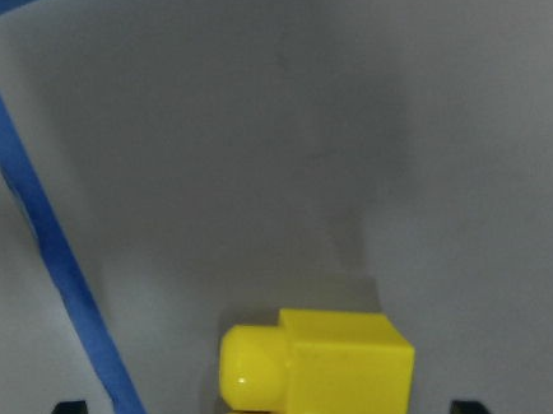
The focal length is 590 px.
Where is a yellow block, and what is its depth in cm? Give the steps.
Location: (326, 376)
Edges: (226, 400), (405, 413)
Apparent size = √((405 − 226)² + (413 − 400)²) = 179 px
Physical size ≈ 5.3 cm
Depth = focal length × physical size / apparent size = 590 × 5.3 / 179 = 17.5 cm
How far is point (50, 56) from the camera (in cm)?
17.6
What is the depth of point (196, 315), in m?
0.20
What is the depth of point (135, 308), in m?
0.19
